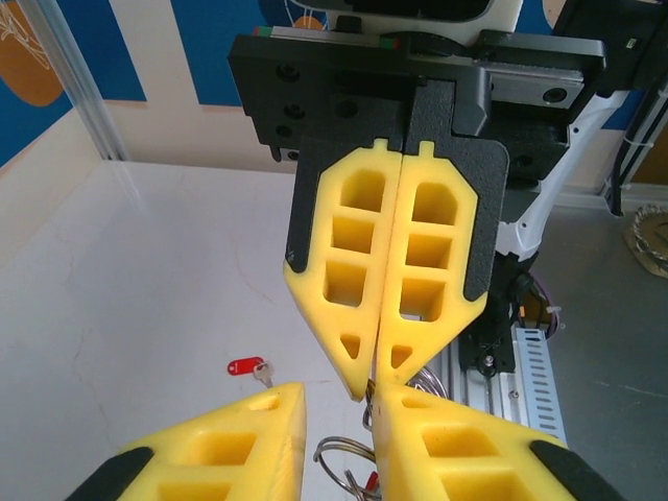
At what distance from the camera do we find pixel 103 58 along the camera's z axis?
2.510 ft

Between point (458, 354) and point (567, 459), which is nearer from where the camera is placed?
point (567, 459)

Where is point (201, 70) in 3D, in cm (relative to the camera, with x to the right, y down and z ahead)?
(-24.4, -33.0, 74.9)

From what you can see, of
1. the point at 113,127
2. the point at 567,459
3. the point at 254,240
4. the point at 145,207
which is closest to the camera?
the point at 567,459

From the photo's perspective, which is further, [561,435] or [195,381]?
[195,381]

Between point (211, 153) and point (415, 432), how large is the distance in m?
0.90

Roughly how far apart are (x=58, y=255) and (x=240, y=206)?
324mm

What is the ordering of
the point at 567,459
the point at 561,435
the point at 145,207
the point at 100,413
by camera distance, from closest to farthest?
the point at 567,459, the point at 561,435, the point at 100,413, the point at 145,207

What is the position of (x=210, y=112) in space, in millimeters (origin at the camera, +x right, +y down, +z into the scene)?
(-246, -273, 810)

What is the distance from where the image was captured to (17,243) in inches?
28.20

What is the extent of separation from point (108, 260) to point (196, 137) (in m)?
0.32

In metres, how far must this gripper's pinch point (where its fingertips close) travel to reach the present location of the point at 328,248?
0.04

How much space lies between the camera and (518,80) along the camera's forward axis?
11.1 cm

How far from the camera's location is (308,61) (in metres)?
0.11

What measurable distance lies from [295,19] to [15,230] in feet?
1.98

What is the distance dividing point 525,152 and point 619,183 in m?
0.75

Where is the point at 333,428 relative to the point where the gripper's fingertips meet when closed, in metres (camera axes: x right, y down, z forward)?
(-0.003, 0.181, 0.402)

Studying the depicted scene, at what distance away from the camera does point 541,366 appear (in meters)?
0.54

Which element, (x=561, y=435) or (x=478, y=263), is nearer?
(x=478, y=263)

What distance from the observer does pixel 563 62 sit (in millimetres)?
107

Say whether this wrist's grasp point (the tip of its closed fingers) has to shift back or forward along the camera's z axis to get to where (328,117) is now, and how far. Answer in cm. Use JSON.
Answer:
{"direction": "forward", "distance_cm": 3.0}

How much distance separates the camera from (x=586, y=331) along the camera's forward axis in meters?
0.57

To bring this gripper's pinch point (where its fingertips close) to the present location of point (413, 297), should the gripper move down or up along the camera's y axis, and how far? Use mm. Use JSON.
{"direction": "up", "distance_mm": 22}

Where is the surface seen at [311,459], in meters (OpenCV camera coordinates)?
(-0.027, 0.243, 0.473)

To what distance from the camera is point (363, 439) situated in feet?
1.59

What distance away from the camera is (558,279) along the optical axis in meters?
0.64

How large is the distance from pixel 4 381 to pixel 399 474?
2.235ft
